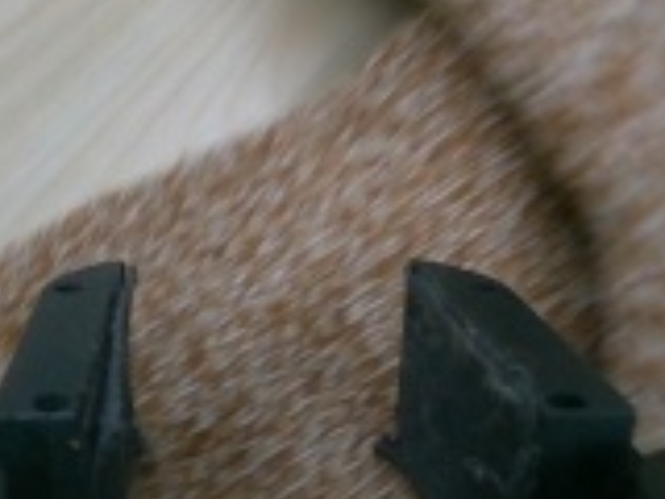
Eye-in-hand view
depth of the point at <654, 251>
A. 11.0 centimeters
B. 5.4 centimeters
A
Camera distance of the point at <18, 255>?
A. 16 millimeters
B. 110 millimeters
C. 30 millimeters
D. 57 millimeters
B
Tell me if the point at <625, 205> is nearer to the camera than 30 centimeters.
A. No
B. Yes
B
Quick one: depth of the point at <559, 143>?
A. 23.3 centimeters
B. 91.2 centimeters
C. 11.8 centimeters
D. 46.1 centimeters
C
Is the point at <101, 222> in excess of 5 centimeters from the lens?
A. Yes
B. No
A
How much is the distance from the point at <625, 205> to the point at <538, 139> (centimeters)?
1.5 centimeters
